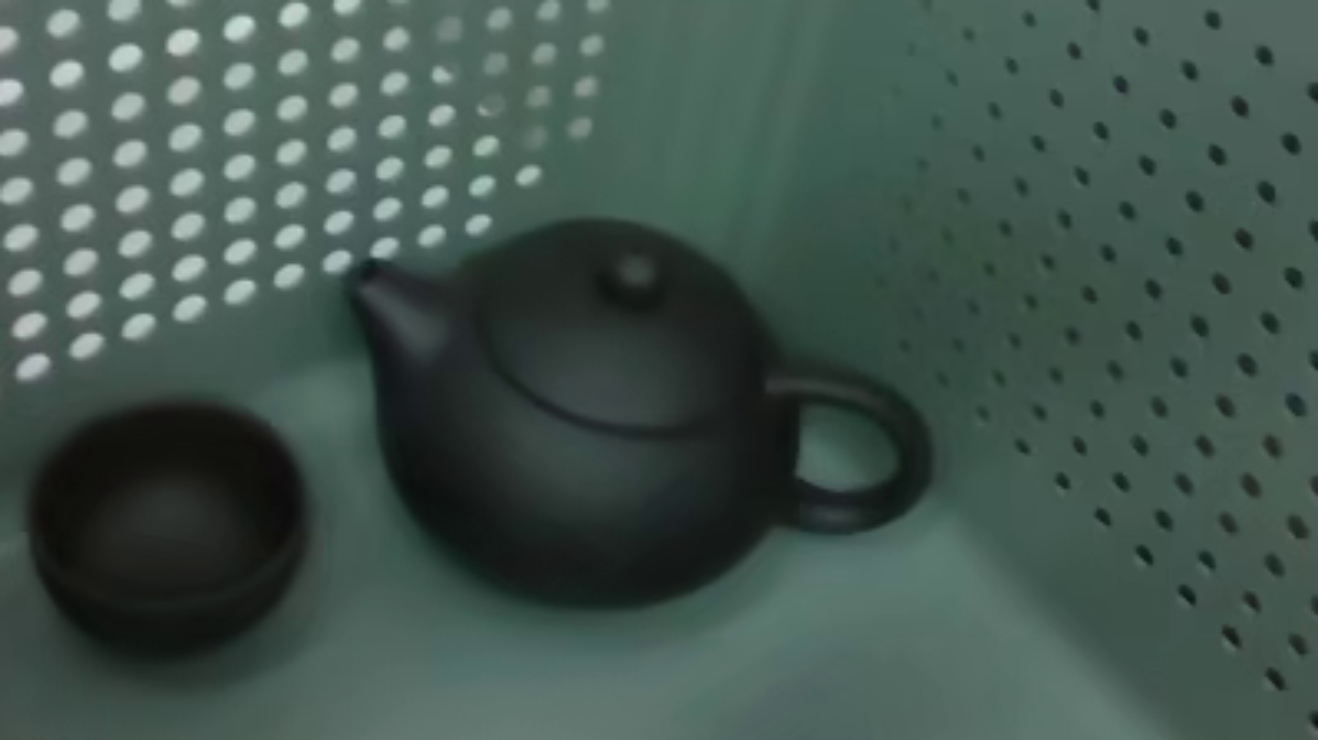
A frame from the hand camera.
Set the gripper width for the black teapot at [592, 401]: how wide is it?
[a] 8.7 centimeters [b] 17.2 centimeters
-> a
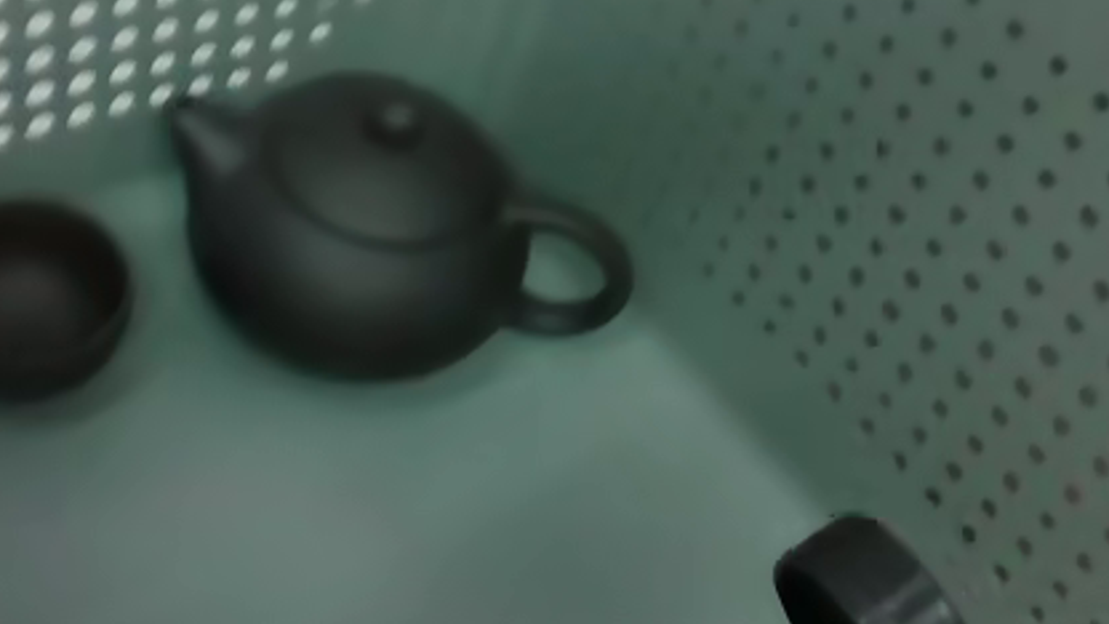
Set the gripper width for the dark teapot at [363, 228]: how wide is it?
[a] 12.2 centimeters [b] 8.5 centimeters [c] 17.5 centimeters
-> b
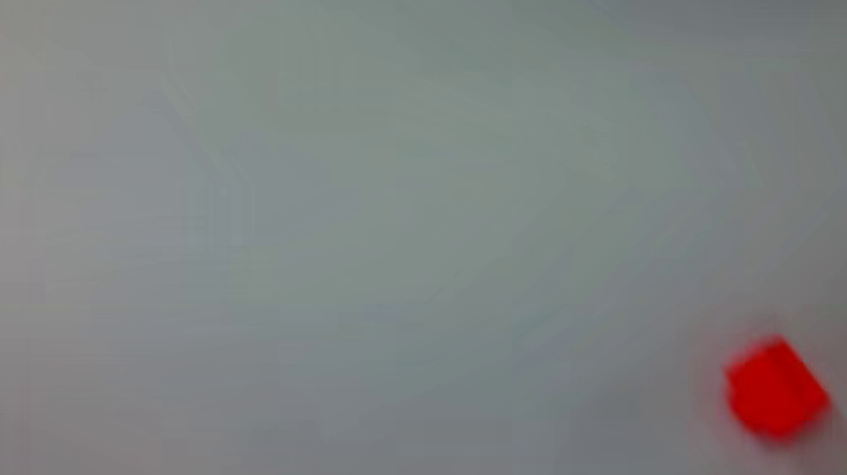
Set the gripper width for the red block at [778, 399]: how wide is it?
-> 1.7 centimeters
